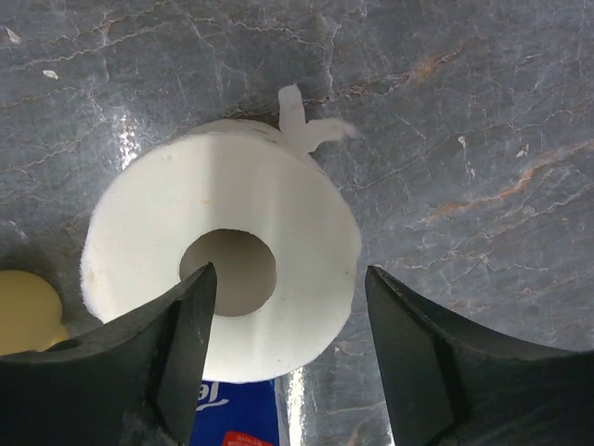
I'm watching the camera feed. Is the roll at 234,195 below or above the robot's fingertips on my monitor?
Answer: Above
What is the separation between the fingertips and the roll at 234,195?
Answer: Approx. 4.0 centimeters
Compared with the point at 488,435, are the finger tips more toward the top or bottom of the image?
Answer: Top
